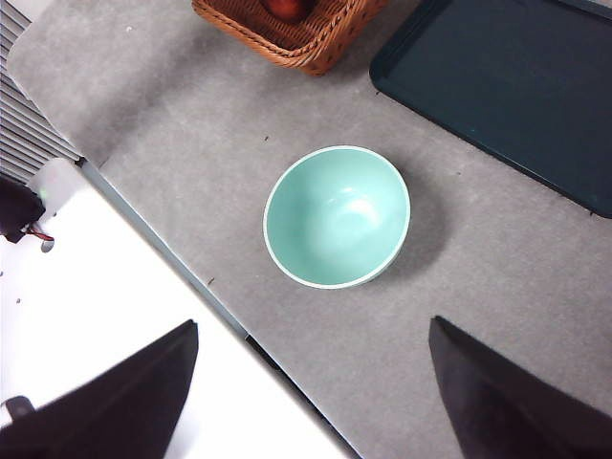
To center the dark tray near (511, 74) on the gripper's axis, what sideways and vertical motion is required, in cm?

Right 17.6 cm; up 6.0 cm

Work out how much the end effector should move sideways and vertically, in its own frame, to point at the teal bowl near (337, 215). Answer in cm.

Right 2.1 cm; down 5.9 cm

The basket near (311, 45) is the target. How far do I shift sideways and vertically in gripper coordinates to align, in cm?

Left 0.2 cm; up 8.5 cm

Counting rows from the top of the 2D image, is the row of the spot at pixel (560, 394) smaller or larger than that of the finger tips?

Larger

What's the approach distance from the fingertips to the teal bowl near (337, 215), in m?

0.266 m

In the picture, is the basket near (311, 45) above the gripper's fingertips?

Yes

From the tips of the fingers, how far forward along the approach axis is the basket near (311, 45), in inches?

12.6 in

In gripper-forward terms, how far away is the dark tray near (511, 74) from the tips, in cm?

30.5 cm

